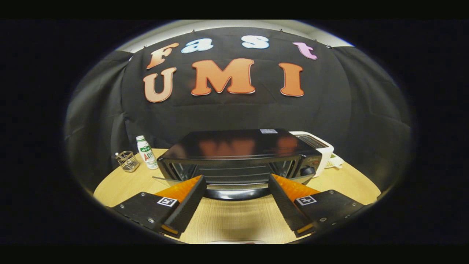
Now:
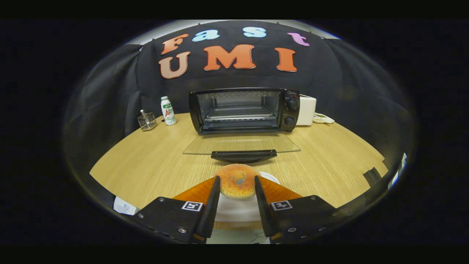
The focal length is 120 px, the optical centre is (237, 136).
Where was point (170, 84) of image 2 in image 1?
[156, 109]
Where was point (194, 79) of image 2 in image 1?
[181, 106]
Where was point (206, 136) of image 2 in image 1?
hidden
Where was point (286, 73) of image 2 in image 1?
[291, 99]
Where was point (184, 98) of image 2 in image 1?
[172, 129]
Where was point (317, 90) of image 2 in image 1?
[324, 118]
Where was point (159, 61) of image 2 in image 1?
[144, 78]
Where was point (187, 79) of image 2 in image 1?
[173, 105]
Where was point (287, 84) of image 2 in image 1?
[291, 114]
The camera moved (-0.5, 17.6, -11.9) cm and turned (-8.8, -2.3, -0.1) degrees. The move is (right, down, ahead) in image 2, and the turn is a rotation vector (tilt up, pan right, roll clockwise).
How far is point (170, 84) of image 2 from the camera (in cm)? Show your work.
Match in image 1: (156, 109)
Lens distortion: too large to triangulate
Depth by eye: about 81.8 cm
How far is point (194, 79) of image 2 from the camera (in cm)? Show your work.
Match in image 1: (181, 106)
Lens distortion: too large to triangulate
Depth by eye: about 79.7 cm
